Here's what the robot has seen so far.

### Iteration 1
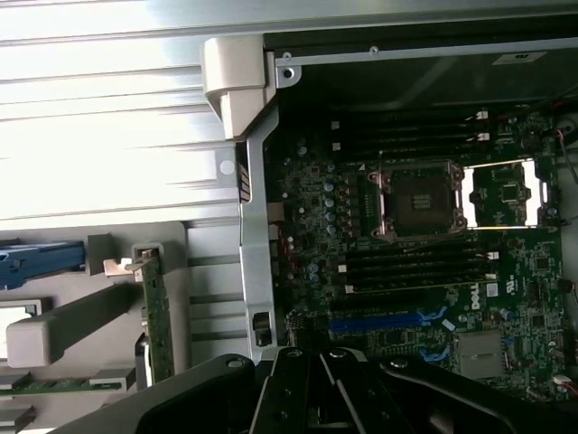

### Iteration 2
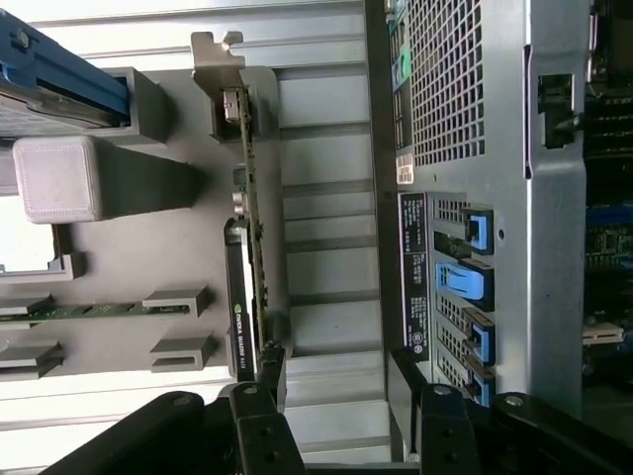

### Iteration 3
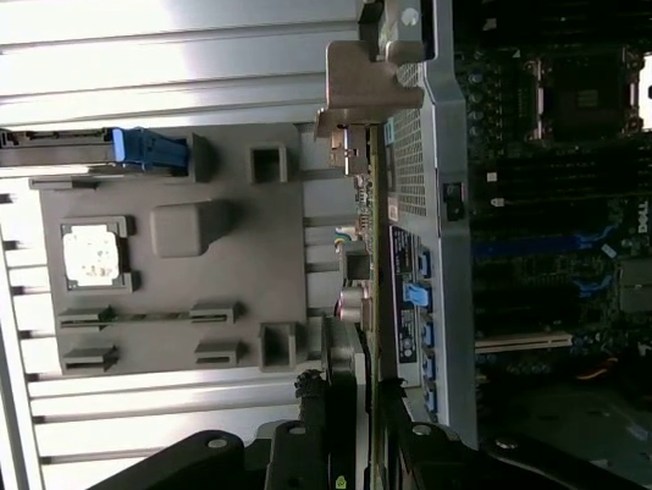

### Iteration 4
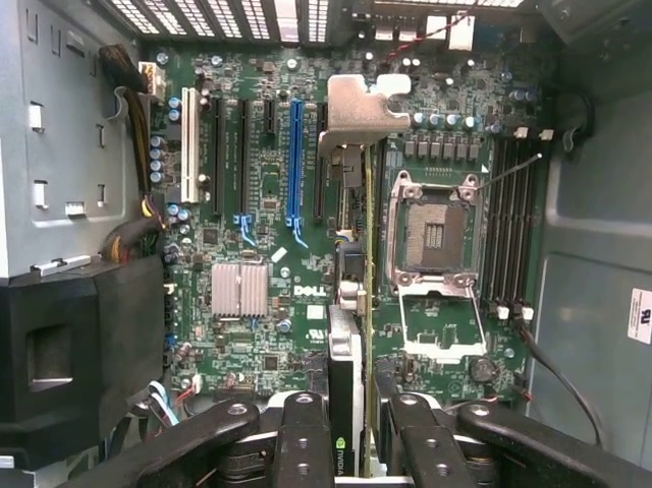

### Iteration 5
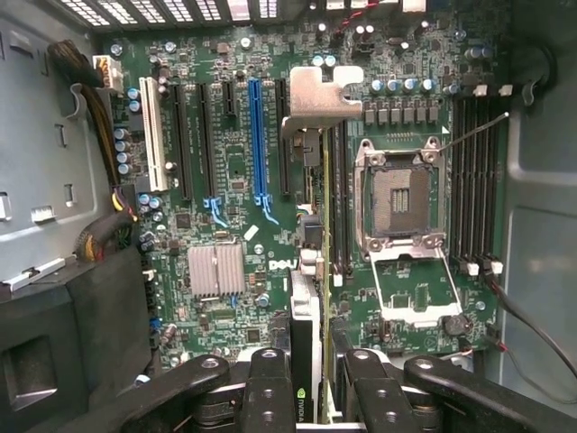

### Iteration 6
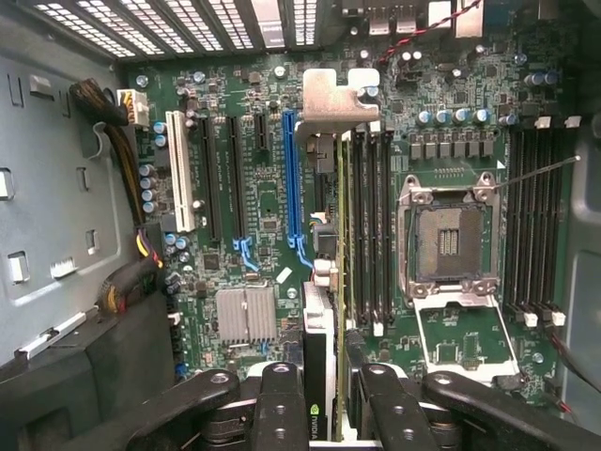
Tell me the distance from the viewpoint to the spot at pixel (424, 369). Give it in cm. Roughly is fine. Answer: approximately 30 cm
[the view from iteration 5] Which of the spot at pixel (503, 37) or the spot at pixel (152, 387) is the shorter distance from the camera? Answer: the spot at pixel (152, 387)
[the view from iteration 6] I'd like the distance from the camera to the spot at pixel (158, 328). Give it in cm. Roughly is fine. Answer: approximately 26 cm
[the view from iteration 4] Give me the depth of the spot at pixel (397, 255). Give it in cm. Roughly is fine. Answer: approximately 33 cm
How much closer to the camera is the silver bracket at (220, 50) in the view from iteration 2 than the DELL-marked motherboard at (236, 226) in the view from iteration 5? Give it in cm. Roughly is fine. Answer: 16 cm
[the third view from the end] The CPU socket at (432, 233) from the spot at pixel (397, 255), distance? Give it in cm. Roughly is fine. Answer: approximately 3 cm
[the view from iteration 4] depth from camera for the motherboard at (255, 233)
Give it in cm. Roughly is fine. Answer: approximately 33 cm
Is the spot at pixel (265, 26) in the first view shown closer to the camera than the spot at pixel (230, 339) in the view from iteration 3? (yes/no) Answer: yes
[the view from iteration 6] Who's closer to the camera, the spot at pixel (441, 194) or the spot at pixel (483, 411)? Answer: the spot at pixel (483, 411)
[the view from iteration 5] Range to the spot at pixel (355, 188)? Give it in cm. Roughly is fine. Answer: approximately 30 cm
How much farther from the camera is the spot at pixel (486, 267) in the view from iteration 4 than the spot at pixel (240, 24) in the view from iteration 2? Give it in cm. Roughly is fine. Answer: 8 cm
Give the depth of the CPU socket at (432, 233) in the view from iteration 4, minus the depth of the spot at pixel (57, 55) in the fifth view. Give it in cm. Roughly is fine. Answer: 12 cm
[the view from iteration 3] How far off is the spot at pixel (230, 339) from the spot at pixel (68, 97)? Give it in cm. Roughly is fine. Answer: approximately 25 cm
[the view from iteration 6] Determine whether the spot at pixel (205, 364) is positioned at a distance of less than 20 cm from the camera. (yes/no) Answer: no
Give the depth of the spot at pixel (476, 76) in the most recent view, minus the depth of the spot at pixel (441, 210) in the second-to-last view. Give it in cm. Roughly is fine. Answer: -4 cm
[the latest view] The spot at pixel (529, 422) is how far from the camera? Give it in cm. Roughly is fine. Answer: approximately 8 cm
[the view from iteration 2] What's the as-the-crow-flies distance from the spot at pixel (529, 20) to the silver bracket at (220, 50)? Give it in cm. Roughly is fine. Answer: approximately 10 cm
